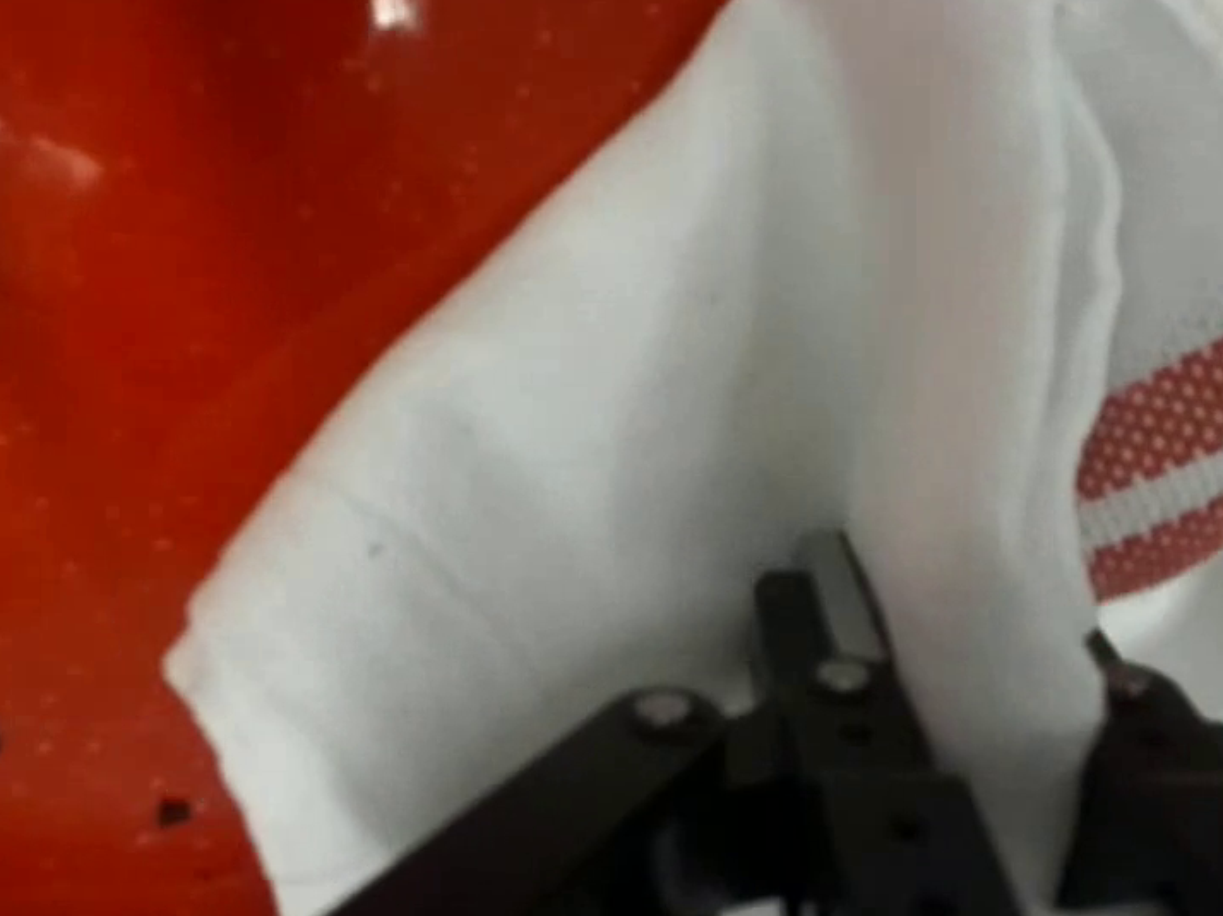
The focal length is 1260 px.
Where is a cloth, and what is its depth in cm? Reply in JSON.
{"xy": [970, 288], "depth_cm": 13.9}
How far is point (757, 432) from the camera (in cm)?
15.6
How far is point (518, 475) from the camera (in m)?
0.149
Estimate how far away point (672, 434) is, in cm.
15.4
